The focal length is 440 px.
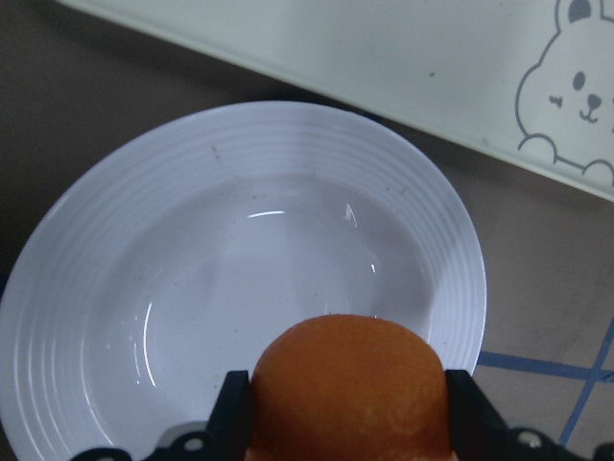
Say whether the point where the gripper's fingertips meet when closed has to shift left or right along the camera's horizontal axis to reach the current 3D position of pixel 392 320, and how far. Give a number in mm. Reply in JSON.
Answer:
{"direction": "right", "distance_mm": 32}

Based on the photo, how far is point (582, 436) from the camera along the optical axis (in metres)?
0.344

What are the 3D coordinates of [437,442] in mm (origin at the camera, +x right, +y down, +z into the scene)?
(38, 62, 131)

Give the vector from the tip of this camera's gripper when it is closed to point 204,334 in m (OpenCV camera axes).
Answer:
(-0.062, -0.009, 0.051)

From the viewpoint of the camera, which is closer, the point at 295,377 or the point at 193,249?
the point at 295,377

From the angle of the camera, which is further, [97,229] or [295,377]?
[97,229]

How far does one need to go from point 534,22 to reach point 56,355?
282 mm

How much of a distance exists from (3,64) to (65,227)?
0.070 m

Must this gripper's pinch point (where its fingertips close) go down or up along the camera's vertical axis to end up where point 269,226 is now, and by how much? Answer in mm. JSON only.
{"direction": "up", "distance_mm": 60}

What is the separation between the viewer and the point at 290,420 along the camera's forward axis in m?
0.131

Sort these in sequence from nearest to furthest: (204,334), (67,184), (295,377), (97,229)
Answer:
(295,377), (97,229), (67,184), (204,334)

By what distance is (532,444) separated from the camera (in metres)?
0.104

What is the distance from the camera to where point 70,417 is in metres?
0.180

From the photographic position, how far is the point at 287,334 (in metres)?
0.157

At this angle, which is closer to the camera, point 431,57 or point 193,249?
point 193,249

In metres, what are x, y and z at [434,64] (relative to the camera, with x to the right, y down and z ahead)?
(0.063, -0.085, 0.226)

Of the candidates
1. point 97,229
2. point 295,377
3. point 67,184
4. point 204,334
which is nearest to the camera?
point 295,377

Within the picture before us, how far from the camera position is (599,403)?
0.341 m

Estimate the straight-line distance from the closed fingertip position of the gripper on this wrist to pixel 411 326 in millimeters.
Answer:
86

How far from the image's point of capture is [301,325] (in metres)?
0.161

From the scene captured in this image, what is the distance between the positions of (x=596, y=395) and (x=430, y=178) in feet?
0.843

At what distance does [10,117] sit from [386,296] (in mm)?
186

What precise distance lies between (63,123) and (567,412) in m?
0.374

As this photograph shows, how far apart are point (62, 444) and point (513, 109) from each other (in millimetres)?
273

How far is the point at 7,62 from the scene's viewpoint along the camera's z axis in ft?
0.556

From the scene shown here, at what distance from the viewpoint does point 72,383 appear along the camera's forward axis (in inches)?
7.04

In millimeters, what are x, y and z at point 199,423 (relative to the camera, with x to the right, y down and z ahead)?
(-54, 94, 219)
